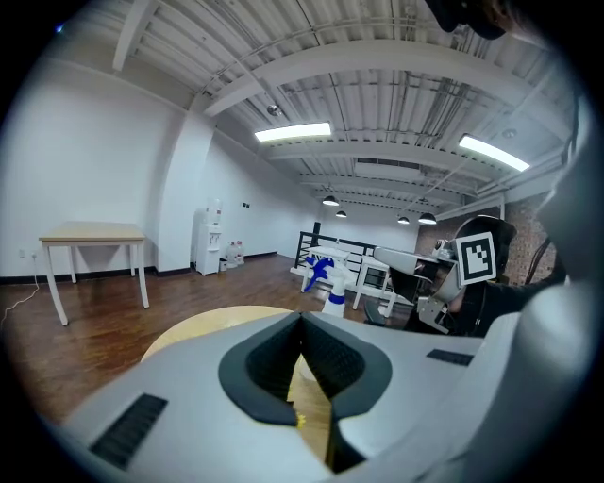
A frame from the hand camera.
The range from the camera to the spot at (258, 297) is 6.9 ft.
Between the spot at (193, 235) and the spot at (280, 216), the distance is 9.3 ft.
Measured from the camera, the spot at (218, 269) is 8.7 ft away.
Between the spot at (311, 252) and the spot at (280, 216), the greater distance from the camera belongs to the spot at (280, 216).
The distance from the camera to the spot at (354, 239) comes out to 16.4 ft.
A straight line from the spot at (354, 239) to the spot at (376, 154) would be 10.1 ft long.
